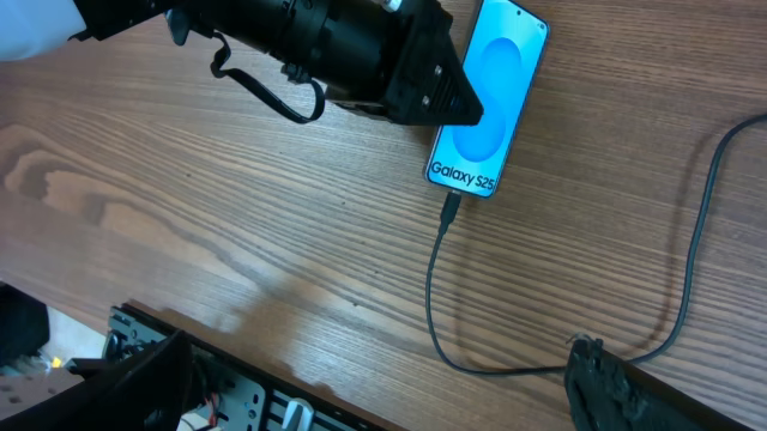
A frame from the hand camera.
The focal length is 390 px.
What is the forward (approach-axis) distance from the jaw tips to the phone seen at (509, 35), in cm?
26.0 cm or so.

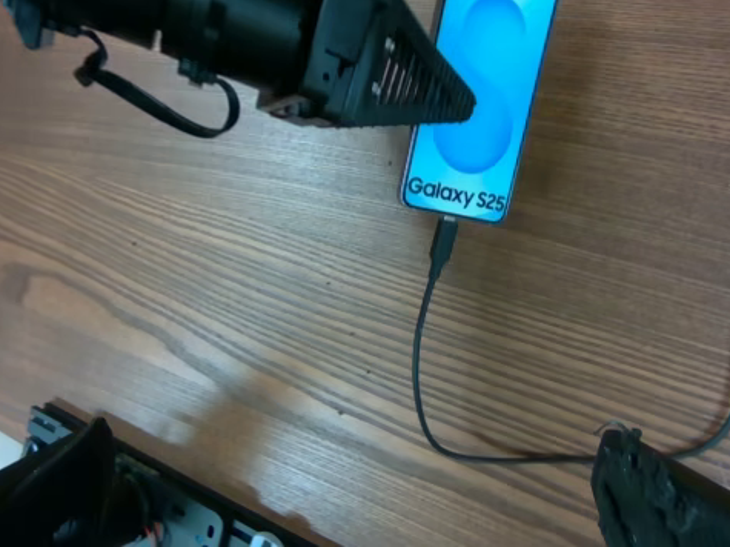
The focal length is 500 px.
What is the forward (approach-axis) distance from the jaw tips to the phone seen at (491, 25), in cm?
23.5 cm or so.

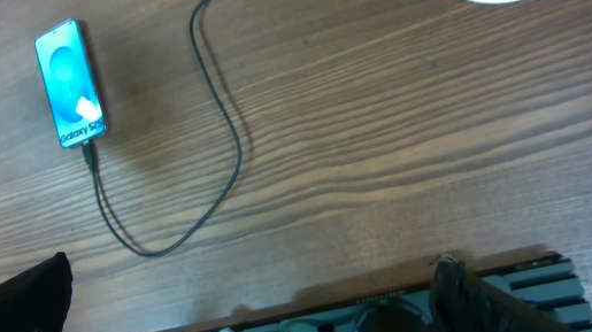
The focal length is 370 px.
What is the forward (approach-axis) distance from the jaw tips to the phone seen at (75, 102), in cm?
34.6 cm or so.

